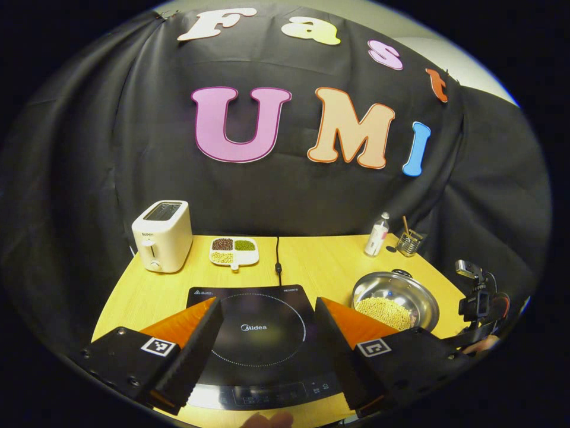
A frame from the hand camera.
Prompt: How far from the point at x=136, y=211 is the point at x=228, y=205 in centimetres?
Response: A string stretched from the point at x=228, y=205 to the point at x=136, y=211 would measure 36.5 cm.

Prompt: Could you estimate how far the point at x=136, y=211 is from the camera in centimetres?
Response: In camera coordinates, the point at x=136, y=211 has a depth of 54.7 cm.

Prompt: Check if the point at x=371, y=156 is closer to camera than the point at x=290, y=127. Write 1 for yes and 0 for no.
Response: 0

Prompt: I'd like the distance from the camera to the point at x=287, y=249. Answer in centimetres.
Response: From where the picture was taken, the point at x=287, y=249 is about 65.1 cm away.

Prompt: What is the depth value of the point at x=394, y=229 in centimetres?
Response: Relative to the camera, the point at x=394, y=229 sits at a depth of 85.5 cm.

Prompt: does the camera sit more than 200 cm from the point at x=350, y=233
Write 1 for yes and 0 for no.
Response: 0

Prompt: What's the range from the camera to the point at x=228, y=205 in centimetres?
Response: The point at x=228, y=205 sits 63.7 cm from the camera.

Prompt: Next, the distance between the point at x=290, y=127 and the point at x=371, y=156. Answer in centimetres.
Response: The point at x=290, y=127 and the point at x=371, y=156 sit about 31.9 cm from each other.

